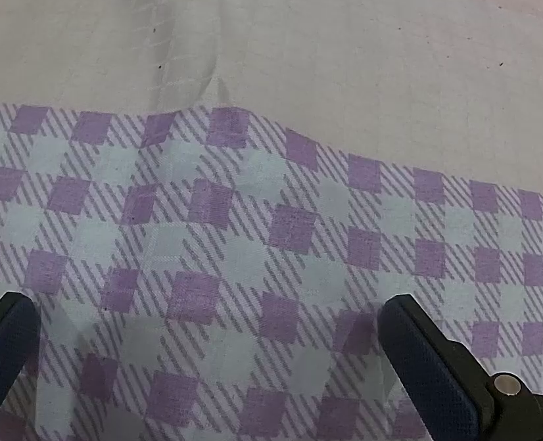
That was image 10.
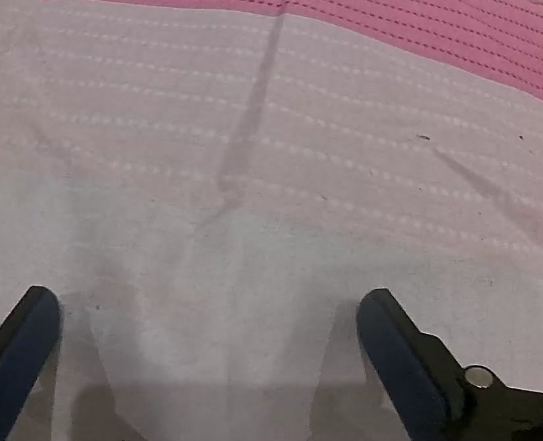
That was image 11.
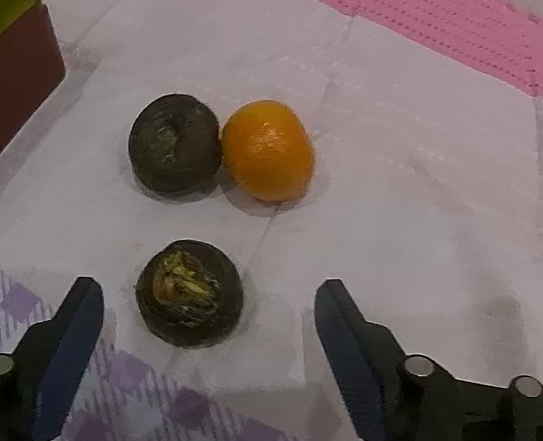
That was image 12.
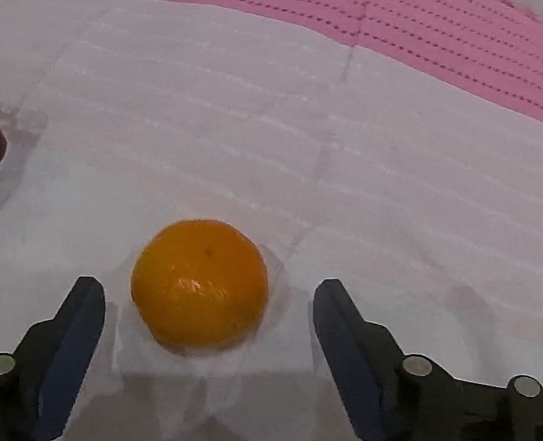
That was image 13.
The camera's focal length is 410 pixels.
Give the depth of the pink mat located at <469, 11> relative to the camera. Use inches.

~9.6 in

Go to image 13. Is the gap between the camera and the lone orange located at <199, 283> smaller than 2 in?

no

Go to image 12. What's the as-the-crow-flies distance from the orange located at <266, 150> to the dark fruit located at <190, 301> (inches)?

~2.3 in

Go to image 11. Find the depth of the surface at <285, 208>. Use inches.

~5.5 in

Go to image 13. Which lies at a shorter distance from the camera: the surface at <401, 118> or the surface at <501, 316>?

the surface at <501, 316>

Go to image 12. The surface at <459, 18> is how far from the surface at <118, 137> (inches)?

~10.9 in

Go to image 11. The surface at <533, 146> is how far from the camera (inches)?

~7.1 in

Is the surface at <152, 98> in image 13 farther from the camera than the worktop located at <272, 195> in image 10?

yes

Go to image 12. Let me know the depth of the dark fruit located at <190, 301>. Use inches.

~4.9 in

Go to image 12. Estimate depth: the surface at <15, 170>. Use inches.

~6.4 in

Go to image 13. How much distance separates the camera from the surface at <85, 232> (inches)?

~5.7 in

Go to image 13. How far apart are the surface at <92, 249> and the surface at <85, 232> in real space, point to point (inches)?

~0.3 in

